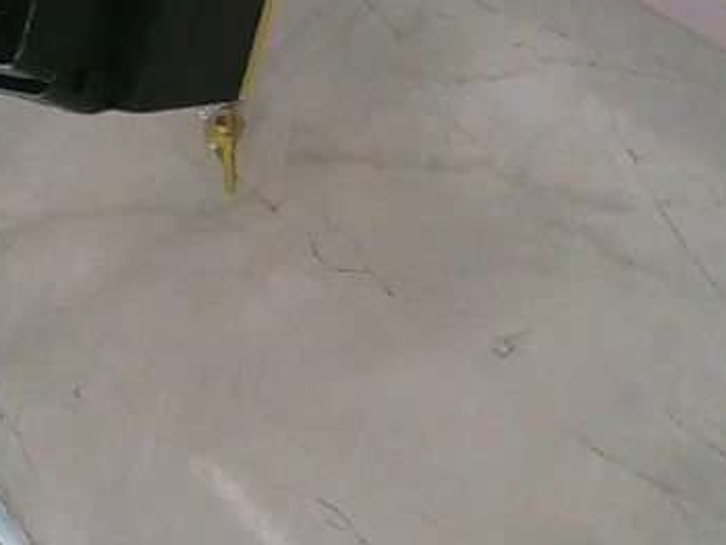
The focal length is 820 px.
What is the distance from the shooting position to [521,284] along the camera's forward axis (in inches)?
9.37

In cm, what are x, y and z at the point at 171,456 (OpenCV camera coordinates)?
(-6.4, 6.2, 26.4)

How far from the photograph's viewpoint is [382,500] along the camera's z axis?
0.236 meters

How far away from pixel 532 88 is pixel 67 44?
14.2 centimetres

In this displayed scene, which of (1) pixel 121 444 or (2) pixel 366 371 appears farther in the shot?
(1) pixel 121 444

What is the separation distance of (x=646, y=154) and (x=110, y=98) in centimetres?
14.2

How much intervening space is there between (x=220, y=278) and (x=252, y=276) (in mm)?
12

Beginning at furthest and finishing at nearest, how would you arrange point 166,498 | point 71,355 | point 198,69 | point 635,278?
1. point 71,355
2. point 166,498
3. point 635,278
4. point 198,69

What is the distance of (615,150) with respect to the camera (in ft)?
0.782

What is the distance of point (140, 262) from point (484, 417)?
133 mm

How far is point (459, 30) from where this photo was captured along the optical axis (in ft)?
0.865

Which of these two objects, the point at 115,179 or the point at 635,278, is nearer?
the point at 635,278

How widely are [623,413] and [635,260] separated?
4.1 cm

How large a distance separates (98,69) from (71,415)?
0.490 ft

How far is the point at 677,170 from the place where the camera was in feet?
0.759

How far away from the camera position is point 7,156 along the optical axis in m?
0.322

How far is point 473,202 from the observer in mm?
249

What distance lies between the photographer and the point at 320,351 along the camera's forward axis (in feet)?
0.834

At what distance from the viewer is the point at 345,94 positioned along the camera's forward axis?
272 millimetres

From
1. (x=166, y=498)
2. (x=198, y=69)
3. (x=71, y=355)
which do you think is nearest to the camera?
(x=198, y=69)

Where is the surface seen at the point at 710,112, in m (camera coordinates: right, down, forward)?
(0.090, -0.041, 0.232)

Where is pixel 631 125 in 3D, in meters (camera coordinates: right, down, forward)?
(0.072, -0.039, 0.238)

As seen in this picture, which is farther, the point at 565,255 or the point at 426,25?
the point at 426,25
